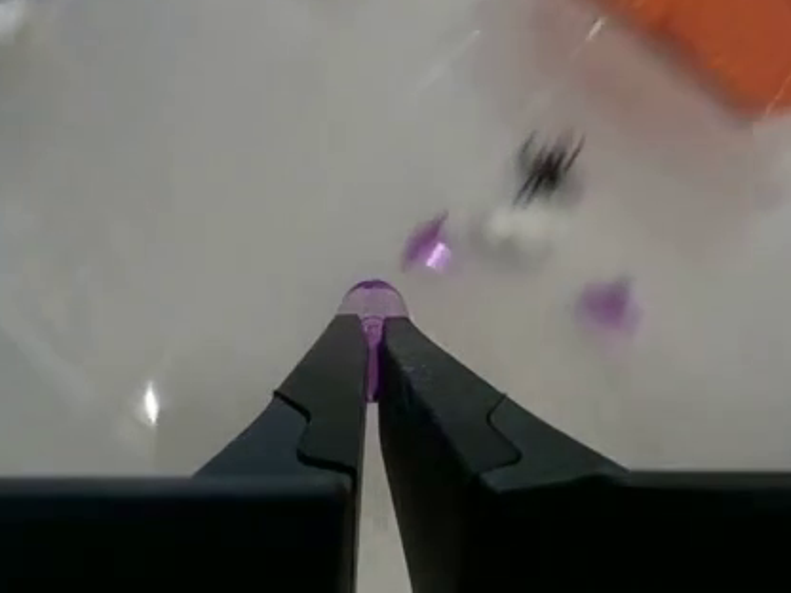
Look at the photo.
- To grasp the small purple trinket located at (607, 308), what opening width is needed? In centimetres, please. Answer in JSON.
- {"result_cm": 2.4}
- What's the length of the vector from the small purple trinket located at (607, 308) to the small spider located at (548, 162)? In centimetres, please. Answer in JSON.
- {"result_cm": 6.6}
